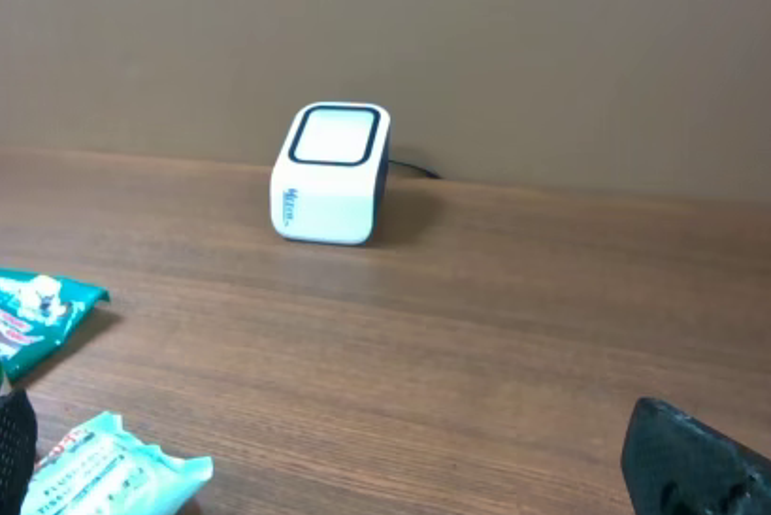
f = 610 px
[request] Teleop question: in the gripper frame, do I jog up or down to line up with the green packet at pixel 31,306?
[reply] Shift down.
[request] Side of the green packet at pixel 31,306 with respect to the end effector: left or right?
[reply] Looks like left.
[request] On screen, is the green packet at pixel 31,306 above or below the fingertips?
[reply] The green packet at pixel 31,306 appears above the fingertips in the image.
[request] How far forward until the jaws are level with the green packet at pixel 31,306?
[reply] The green packet at pixel 31,306: 11.1 in.
